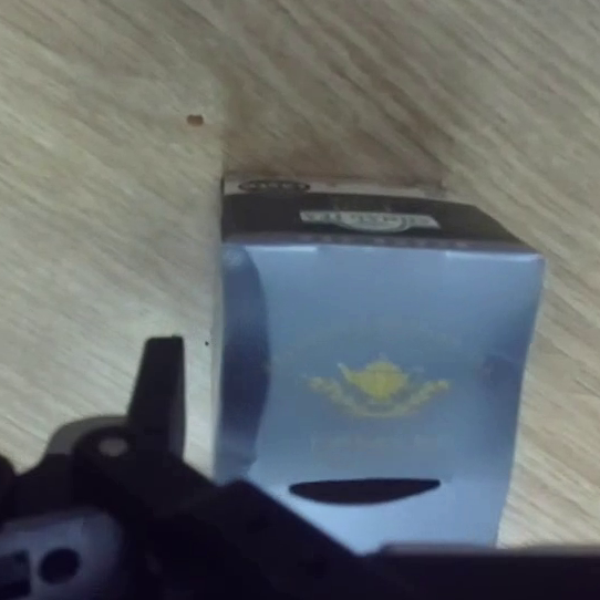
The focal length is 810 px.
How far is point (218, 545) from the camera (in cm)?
8.8
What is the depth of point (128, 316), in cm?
24.1
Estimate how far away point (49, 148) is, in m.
0.225
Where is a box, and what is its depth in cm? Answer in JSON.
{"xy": [375, 331], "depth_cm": 15.1}
